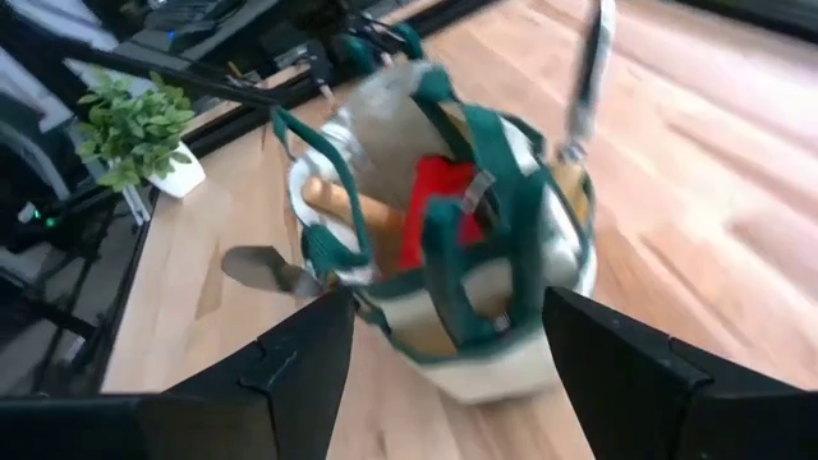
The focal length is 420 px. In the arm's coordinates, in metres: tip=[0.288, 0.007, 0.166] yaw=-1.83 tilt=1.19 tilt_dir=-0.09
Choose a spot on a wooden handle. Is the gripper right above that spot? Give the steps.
Wooden handle: at (340, 198)
Where the gripper would land: below the image
Offset right in the image ~ -0.078 m
Offset up in the image ~ 0.121 m
Image right, in the arm's axes = (cos(yaw), sin(yaw)) = (cos(-1.83), sin(-1.83)) = (-0.256, -0.967)
Image up, in the arm's axes = (-sin(yaw), cos(yaw)) = (0.967, -0.256)
Move = offset right * image right + offset up * image up = -0.078 * (-0.256, -0.967) + 0.121 * (0.967, -0.256) = (0.137, 0.044) m
Goal = tip + move = (0.288, 0.007) + (0.137, 0.044) = (0.425, 0.051) m
Length of the move = sqrt(0.137**2 + 0.044**2) = 0.144 m
Lined up (within 0.02 m)? 0.144 >= 0.02, so no
